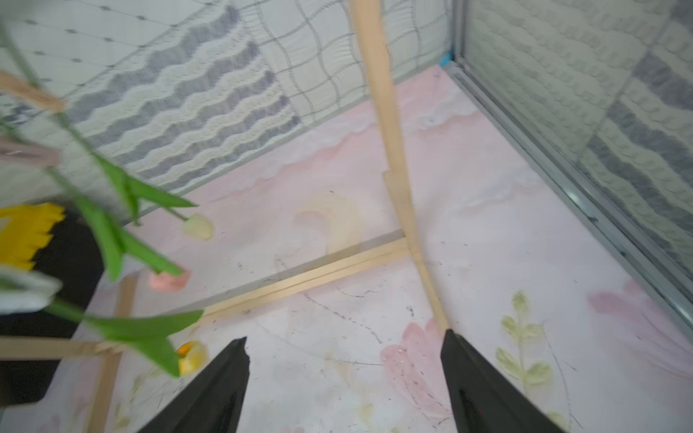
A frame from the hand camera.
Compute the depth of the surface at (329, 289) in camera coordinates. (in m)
roughly 0.390 m

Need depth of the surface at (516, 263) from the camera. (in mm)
roughly 322 mm

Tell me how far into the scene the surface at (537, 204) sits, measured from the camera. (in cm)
roughly 34.6 cm

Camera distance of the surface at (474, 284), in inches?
roughly 12.9 in

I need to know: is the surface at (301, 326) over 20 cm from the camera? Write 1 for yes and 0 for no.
1

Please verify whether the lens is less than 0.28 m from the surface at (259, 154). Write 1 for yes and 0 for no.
0

